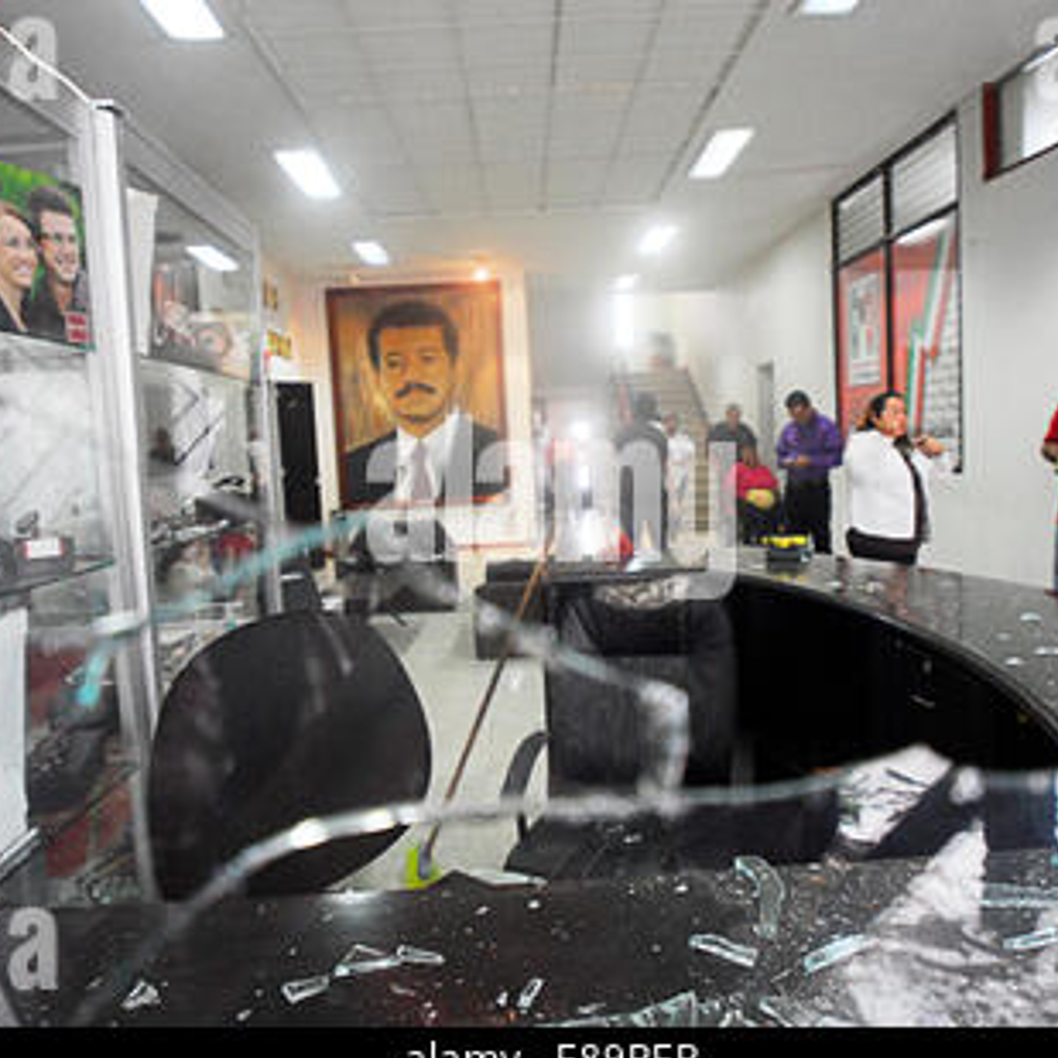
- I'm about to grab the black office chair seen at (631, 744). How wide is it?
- 2.0ft
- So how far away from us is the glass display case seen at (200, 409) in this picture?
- 7.5ft
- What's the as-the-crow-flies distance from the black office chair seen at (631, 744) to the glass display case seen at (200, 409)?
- 4.4ft
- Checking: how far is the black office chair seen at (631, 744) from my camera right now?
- 7.7ft
